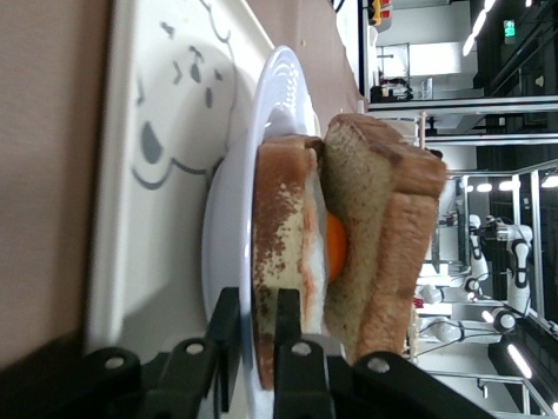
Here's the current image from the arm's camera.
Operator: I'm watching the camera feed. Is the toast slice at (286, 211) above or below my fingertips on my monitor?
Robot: above
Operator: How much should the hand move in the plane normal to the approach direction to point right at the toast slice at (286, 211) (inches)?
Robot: 0.4 right, then 1.7 up
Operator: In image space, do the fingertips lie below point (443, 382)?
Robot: no
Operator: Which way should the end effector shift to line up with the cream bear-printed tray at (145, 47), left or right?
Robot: left
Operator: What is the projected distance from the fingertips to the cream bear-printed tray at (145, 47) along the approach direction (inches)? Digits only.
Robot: 0.7
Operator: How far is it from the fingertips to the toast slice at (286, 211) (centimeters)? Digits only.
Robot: 4.4
